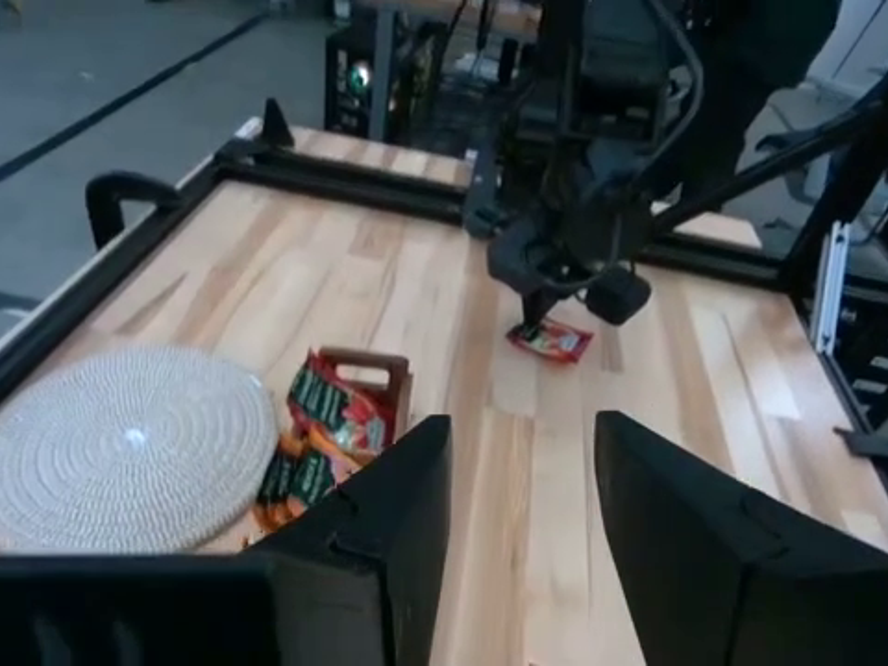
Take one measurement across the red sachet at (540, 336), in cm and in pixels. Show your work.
Actual size ≈ 7.4 cm
Edges: (513, 327), (584, 351)
Apparent size = √((584 - 513)² + (351 - 327)²) = 75 px
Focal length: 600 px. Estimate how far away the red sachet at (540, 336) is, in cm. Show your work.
Depth = focal length · actual size / apparent size = 600 · 7.4 / 75 = 59.2 cm
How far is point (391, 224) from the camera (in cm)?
72.4
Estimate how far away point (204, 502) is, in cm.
40.1
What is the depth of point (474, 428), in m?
0.504
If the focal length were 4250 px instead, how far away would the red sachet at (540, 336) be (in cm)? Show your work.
Depth = focal length · actual size / apparent size = 4250 · 7.4 / 75 = 419.3 cm
